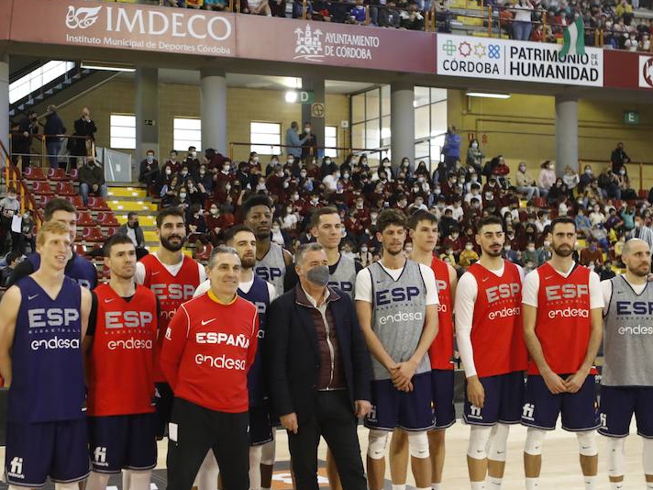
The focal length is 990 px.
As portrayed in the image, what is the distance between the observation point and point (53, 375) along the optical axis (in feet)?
17.6

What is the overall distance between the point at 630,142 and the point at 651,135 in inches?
36.3

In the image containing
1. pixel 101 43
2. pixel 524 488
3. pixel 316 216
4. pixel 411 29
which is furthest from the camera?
pixel 411 29

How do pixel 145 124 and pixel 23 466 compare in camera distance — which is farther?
pixel 145 124

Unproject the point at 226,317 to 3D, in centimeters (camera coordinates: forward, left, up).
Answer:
(557, 56, -41)

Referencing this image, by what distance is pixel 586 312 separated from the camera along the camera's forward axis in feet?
22.4

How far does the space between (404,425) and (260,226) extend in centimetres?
160

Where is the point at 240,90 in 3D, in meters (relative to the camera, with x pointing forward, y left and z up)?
(31.05, 2.68, 4.81)

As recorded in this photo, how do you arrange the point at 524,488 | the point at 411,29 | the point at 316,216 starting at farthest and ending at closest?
the point at 411,29
the point at 524,488
the point at 316,216

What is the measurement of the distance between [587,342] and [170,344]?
2991 mm

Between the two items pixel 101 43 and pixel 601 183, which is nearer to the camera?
pixel 101 43

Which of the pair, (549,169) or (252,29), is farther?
(549,169)

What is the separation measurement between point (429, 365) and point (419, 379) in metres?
0.15

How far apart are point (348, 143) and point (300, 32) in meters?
9.70

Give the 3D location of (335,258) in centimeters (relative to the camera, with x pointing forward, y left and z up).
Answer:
(661, -6, -9)

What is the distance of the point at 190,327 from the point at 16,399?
103 centimetres

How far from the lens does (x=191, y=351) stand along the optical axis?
5.54 metres

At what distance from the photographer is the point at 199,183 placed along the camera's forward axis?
19.8m

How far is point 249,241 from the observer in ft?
20.3

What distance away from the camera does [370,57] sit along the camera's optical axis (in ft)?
78.6

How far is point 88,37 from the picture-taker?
20.8 metres

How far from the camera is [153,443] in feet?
19.0

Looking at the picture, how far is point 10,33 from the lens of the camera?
65.7 feet
